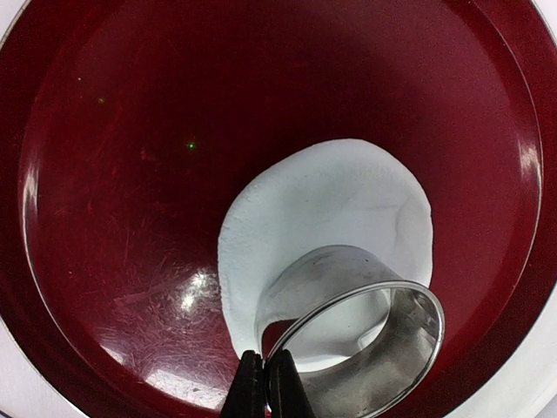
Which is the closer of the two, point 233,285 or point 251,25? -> Point 251,25.
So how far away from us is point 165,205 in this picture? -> 111 millimetres.
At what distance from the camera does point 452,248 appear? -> 133 millimetres.
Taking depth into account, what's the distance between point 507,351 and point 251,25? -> 229 millimetres.
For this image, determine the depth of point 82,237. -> 110 millimetres.
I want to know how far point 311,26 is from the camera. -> 96 millimetres.
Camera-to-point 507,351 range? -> 138 millimetres.
